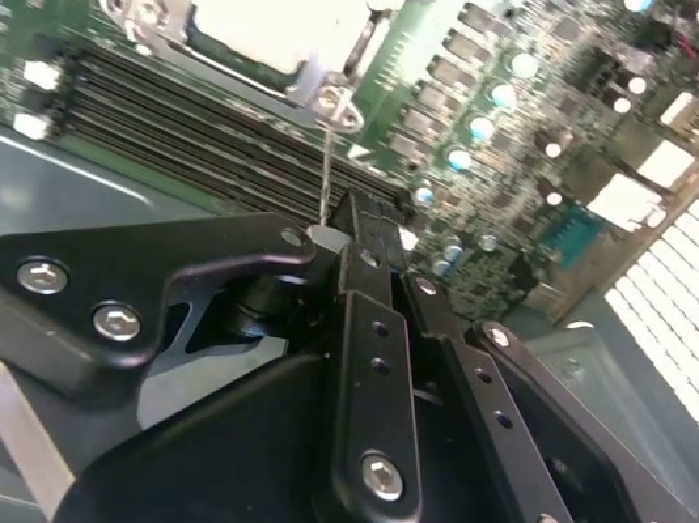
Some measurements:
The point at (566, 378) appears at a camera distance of 18.6 cm.
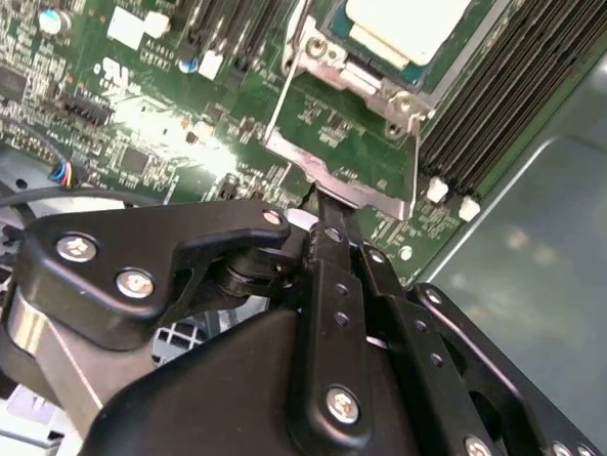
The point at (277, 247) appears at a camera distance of 11.5 cm.
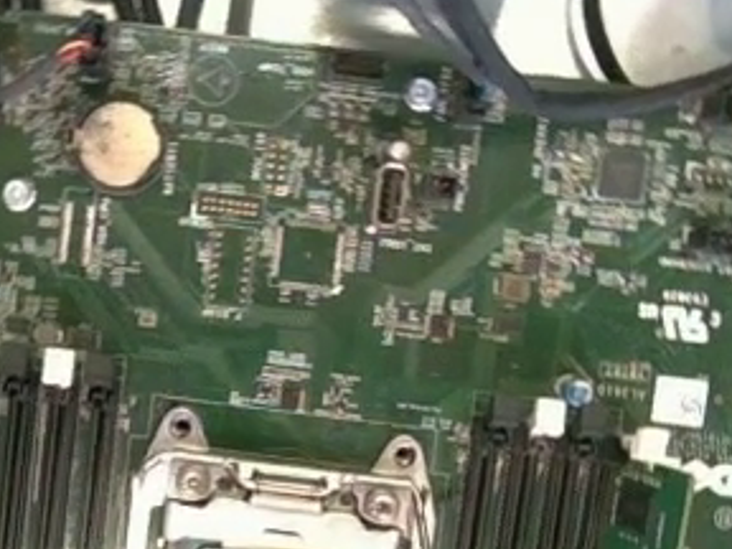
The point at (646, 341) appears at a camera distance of 26.1 cm.
